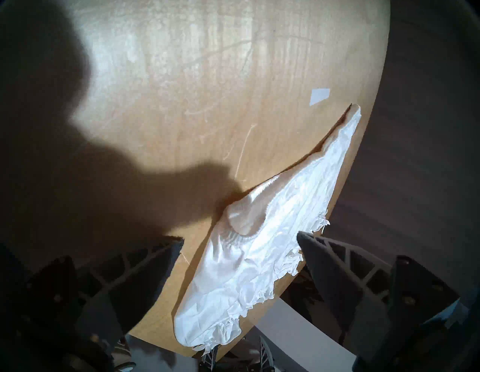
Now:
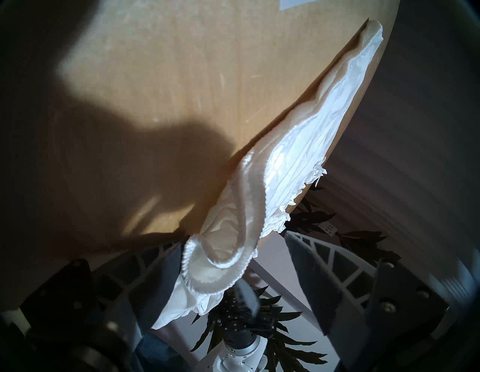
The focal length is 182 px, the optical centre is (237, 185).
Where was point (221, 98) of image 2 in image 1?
[284, 141]
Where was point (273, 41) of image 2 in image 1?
[304, 120]
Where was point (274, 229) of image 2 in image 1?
[289, 270]
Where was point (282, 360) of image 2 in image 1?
out of view
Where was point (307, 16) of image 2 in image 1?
[318, 108]
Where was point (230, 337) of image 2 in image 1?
out of view
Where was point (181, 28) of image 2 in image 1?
[281, 111]
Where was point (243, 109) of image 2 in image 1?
[289, 149]
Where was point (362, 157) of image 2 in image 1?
[360, 223]
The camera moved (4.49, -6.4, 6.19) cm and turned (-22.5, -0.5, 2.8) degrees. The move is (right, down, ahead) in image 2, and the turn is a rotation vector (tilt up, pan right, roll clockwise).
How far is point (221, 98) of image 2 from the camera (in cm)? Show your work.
In image 1: (284, 141)
Lens distortion: small
With the camera's turn undone = (284, 141) rotated by (22.5, 0.5, -2.8) degrees = (291, 49)
Disparity in x = 291 − 221 = 70 px
Pixels from centre = 291 − 237 = 54 px
Depth = (focal length × move right − pixels from centre × move ahead) ÷ disparity = (182 × 4.49 − 54 × 6.19) ÷ 70 = (817.18 − 334.26) ÷ 70 = 482.92 ÷ 70 = 6.9 cm
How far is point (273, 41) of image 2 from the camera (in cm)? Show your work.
In image 1: (304, 120)
Lens distortion: too large to triangulate
Depth ≈ 6.7 cm
